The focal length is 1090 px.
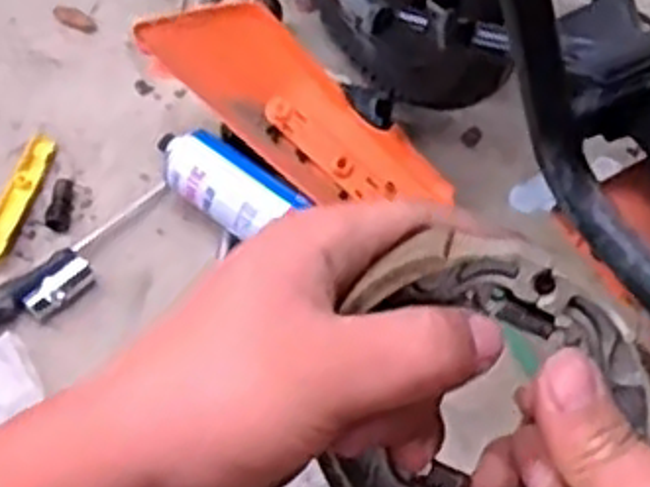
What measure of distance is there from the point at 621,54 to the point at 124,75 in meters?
0.589

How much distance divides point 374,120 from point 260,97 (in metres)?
0.115

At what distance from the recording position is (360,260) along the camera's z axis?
0.327m

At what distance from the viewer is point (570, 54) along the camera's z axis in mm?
812

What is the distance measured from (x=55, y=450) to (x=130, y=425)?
0.98 inches

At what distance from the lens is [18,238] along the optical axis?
1095mm

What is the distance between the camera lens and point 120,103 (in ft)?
3.877

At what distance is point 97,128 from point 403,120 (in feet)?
1.055

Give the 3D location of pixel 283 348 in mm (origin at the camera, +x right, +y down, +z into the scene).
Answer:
(-11, 29, 300)

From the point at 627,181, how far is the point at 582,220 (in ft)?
0.397

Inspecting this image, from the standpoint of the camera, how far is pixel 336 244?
32.4cm

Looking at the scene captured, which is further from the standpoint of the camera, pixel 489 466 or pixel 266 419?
pixel 489 466

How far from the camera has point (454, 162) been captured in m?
1.133

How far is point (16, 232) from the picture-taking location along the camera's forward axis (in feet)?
3.602

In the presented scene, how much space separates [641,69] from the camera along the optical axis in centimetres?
77.6

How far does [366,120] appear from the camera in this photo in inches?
42.92

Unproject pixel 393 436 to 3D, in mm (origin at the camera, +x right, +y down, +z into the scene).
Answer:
(21, 58, 323)

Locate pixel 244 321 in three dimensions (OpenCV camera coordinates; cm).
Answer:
(-2.2, 2.2, 30.5)

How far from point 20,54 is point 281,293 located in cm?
99.8
